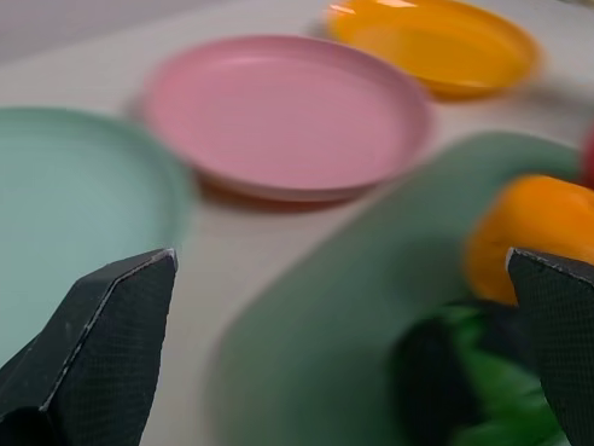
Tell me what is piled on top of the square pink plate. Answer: The pink plate is round, not square, and nothing is on it.
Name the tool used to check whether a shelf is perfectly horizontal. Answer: A spirit level
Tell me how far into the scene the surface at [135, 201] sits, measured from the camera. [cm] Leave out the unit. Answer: 24.8
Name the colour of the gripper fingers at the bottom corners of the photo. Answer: Black or dark grey
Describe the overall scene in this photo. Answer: Several colourful plates or shallow dishes sit on a pale surface, seen out of focus between two dark gripper fingers. On the right, a rounded orange object and a shiny green and black object rest on a larger dark green dish or tray, with a bit of something red at the edge.
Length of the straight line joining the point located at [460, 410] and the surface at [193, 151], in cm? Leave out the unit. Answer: 20.9
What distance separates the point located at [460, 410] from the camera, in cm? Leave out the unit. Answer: 14.2
